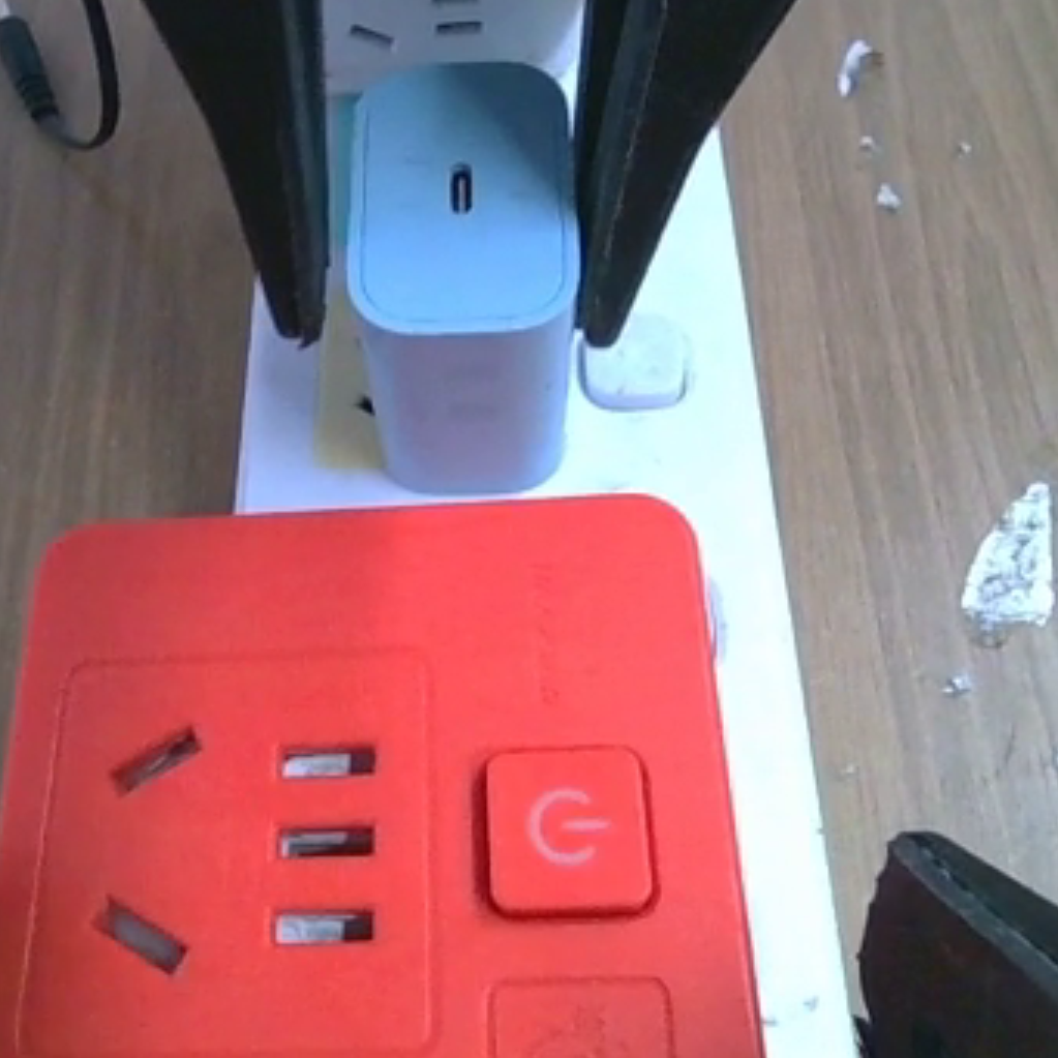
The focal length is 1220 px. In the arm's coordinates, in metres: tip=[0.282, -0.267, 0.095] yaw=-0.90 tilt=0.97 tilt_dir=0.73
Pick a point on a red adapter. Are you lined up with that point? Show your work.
Red adapter: pixel (367, 901)
Going straight down, the gripper lands at: (417, 918)
Gap right in the picture ≈ -0.004 m
Gap up in the picture ≈ 0.000 m
Picture right, in the arm's axes = (cos(yaw), sin(yaw)) = (cos(-0.90), sin(-0.90)) = (0.622, -0.783)
Picture up, in the arm's axes = (-sin(yaw), cos(yaw)) = (0.783, 0.622)
Move = gap right × picture right + gap up × picture up = -0.004 × (0.622, -0.783) + 0.000 × (0.783, 0.622) = (-0.002, 0.003) m
New position = tip + move = (0.282, -0.267) + (-0.002, 0.003) = (0.280, -0.264) m
Length of the move = √((-0.002)² + 0.003²) = 0.004 m
Lined up (within 0.02 m)? 0.004 < 0.02, so yes
